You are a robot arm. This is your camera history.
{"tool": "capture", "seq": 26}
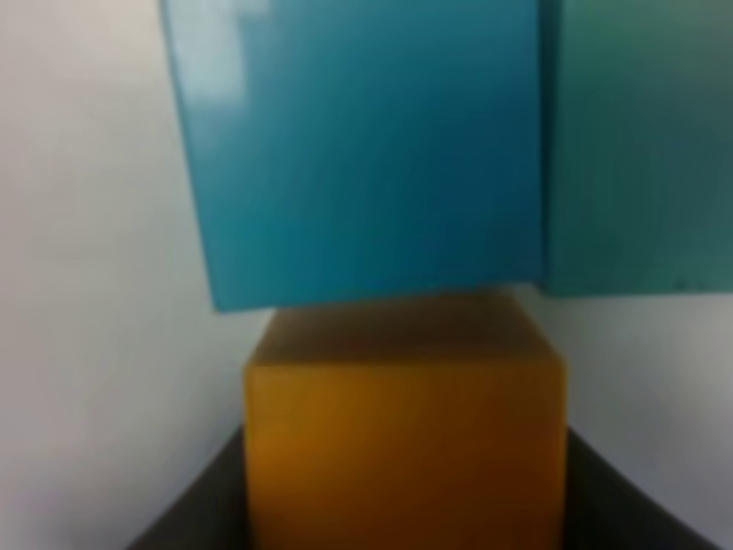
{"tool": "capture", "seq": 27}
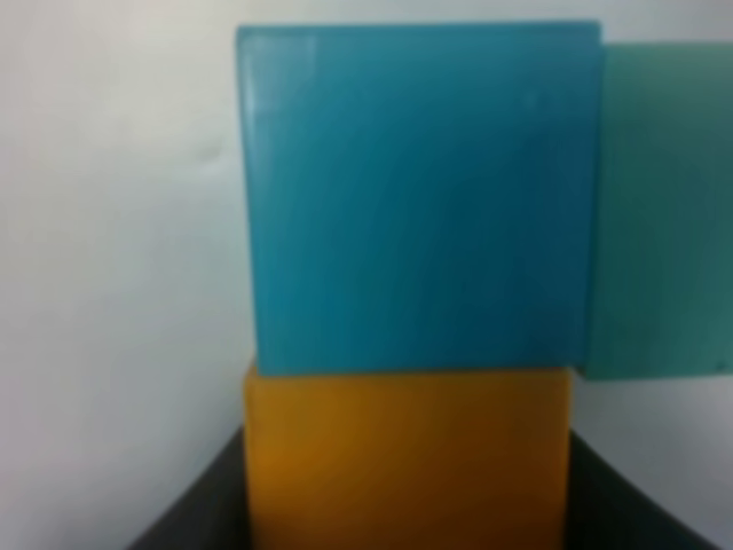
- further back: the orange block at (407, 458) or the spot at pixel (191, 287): The spot at pixel (191, 287)
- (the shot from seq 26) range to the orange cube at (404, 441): 95mm
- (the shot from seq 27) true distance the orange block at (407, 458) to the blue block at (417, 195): 37mm
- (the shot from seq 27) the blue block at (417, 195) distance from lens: 87mm
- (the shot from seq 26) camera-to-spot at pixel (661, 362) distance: 132mm
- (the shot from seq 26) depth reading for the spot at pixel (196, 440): 128mm
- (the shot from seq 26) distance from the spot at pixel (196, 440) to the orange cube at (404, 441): 50mm
